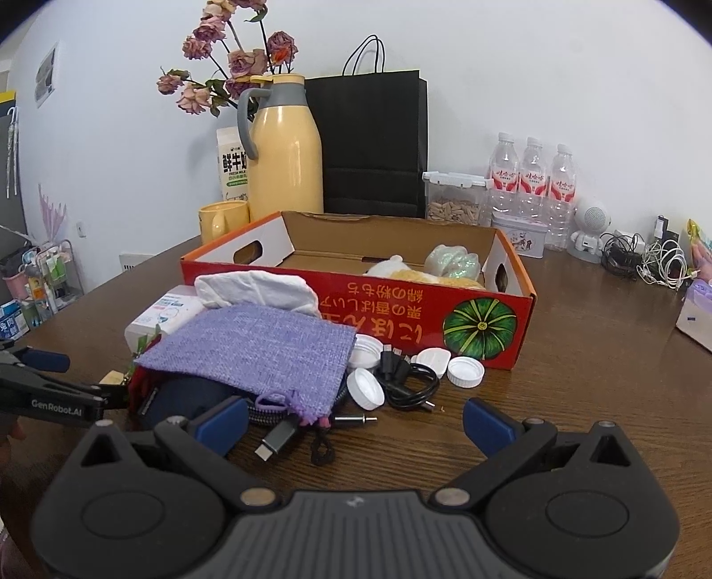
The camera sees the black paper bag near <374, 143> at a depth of 22.1 in.
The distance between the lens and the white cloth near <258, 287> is 10.1 in.
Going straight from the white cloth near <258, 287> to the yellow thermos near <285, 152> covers 13.6 in.
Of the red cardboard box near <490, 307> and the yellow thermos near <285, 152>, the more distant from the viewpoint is the yellow thermos.
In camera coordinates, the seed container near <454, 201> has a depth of 21.4 in.
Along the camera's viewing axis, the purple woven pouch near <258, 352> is 8.0 in out.
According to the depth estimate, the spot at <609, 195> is 20.6 in from the camera.
